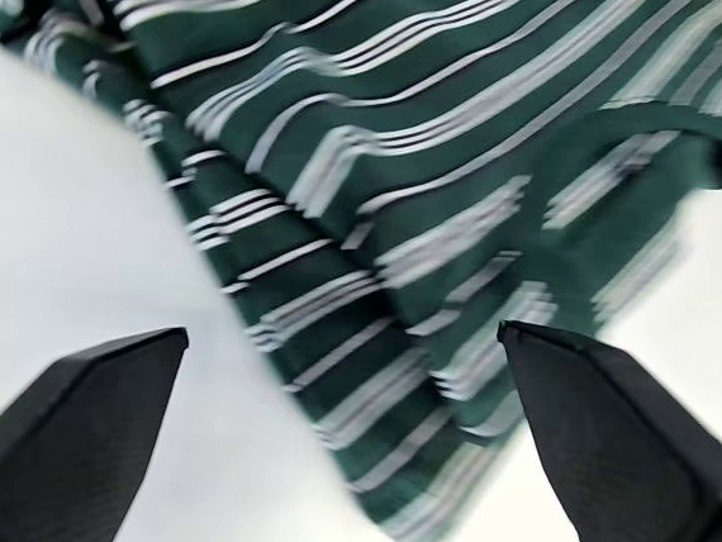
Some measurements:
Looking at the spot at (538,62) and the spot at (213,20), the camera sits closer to the spot at (213,20).
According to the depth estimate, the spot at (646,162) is 6.5 in from the camera.
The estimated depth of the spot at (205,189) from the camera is 4.3 in.
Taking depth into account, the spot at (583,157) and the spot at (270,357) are 5.6 in apart.
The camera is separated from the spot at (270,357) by 4.6 in.
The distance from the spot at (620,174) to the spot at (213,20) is 6.3 in.
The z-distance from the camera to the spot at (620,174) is 6.4 in.
